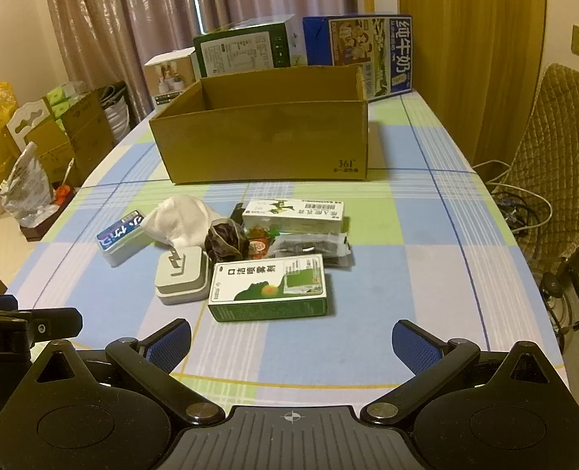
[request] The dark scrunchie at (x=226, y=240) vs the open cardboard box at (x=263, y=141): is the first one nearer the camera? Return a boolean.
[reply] True
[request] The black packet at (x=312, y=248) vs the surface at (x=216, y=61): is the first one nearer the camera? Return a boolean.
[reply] True
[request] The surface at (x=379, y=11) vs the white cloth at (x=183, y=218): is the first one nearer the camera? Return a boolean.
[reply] False
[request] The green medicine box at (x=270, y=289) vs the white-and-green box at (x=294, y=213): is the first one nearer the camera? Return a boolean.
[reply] True
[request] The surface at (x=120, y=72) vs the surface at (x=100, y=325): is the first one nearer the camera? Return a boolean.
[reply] False
